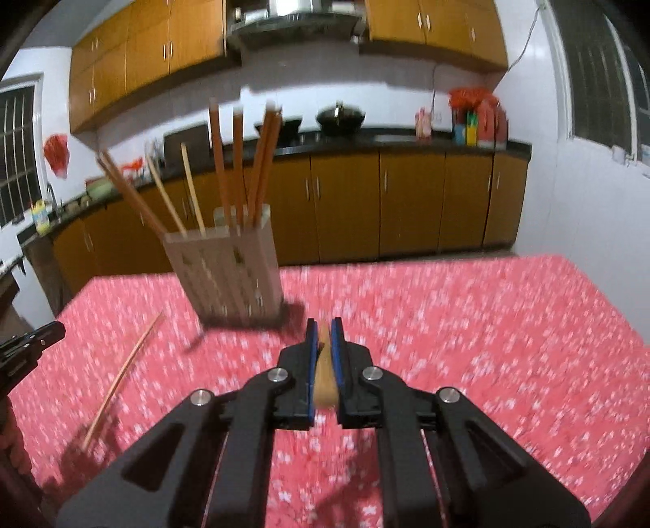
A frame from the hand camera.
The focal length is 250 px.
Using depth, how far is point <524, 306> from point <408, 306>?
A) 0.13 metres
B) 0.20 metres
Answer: B) 0.20 metres
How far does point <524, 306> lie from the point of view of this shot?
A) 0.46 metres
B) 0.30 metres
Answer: B) 0.30 metres
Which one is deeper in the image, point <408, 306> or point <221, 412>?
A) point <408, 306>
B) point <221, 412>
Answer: A) point <408, 306>
